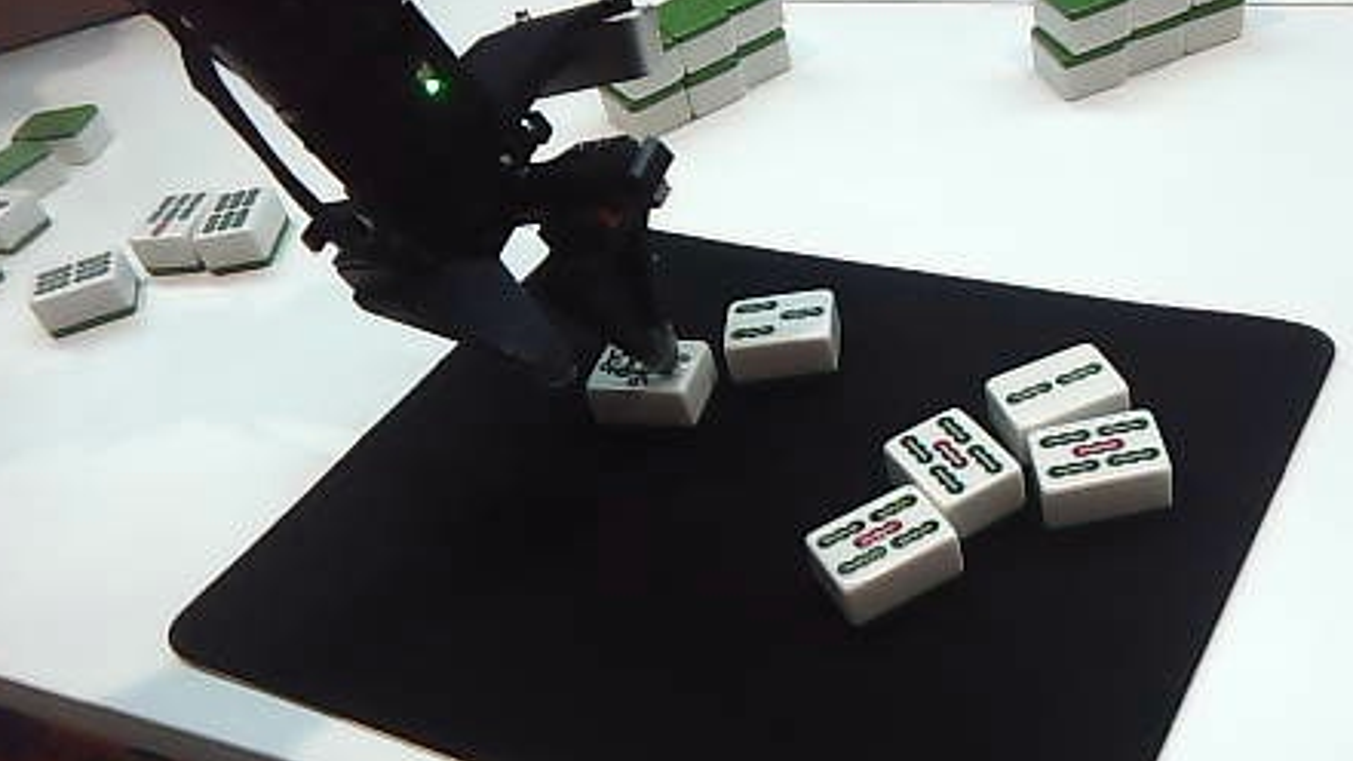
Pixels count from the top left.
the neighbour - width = 1.9 inches.
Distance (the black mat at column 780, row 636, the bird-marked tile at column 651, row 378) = 5.3 inches.
